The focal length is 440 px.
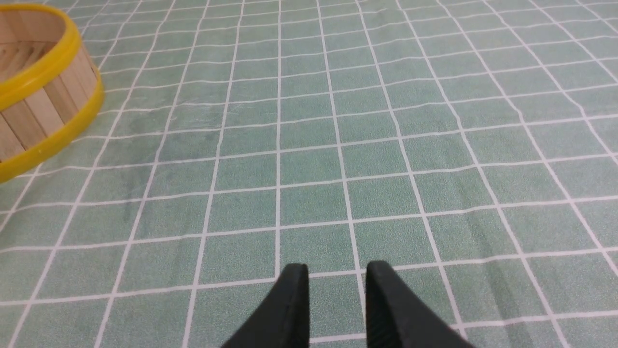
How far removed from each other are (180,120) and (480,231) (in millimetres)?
238

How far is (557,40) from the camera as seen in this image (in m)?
0.39

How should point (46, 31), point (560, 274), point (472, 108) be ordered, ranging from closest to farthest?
point (560, 274), point (472, 108), point (46, 31)

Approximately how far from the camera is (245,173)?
29.9 cm

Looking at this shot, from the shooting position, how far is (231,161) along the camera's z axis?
0.31m

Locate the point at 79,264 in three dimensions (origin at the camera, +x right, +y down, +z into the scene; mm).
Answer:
(-133, 49, 256)

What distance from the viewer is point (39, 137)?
31.9 cm

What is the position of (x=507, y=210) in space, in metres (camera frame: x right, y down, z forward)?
(0.115, 0.018, 0.255)

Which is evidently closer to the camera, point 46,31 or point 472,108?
point 472,108

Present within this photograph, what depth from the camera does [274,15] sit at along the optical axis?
1.575 ft

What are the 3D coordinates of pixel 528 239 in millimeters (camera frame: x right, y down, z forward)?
(119, 32, 239)

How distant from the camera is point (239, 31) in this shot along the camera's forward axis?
45.9 cm

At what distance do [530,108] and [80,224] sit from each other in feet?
1.05

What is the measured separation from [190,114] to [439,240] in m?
0.22

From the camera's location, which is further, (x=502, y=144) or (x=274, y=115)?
(x=274, y=115)

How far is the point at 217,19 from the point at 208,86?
0.454ft

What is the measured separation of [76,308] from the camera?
234mm

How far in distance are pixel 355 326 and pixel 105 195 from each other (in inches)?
7.47

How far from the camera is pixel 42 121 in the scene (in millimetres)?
318

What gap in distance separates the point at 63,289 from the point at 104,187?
0.08 m

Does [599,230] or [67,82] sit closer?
[599,230]

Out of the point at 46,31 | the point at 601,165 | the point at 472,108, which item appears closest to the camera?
the point at 601,165

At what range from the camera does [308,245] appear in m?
0.25
